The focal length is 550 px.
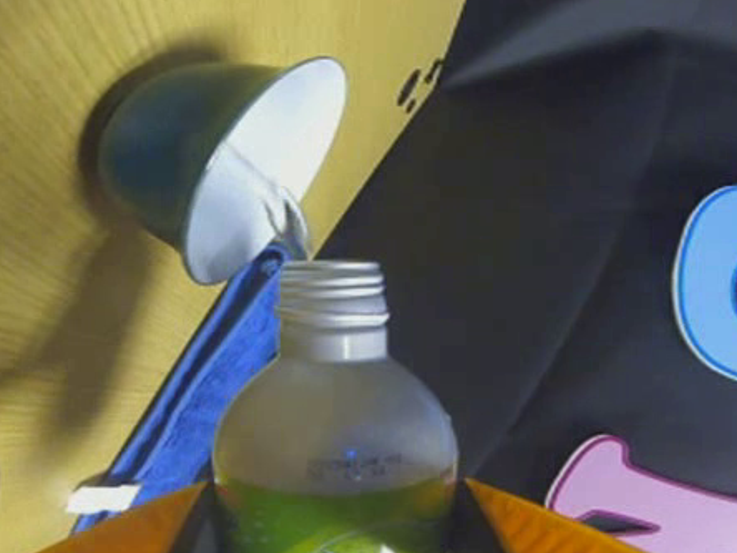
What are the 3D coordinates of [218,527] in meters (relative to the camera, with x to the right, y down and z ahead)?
(-0.038, 0.074, 0.120)

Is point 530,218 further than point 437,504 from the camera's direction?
Yes

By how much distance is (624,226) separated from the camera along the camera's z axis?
542 millimetres

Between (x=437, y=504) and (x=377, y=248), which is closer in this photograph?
(x=437, y=504)

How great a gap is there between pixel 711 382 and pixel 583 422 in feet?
0.502

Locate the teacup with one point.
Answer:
(226, 165)

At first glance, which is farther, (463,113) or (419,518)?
(463,113)

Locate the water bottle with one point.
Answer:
(334, 462)

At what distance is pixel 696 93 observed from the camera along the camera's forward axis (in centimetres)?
47.4

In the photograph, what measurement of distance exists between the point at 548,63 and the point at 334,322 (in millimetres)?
566

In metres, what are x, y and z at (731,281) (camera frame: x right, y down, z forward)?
(0.401, 0.003, 0.488)

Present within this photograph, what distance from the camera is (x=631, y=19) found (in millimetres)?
472

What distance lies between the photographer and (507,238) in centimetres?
56.6

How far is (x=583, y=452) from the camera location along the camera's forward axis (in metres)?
0.477

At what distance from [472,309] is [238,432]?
1.499ft

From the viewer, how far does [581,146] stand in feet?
1.870

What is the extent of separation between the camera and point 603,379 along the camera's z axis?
49.7 cm

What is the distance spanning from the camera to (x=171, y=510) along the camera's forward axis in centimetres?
11.3

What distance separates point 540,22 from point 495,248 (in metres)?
0.309
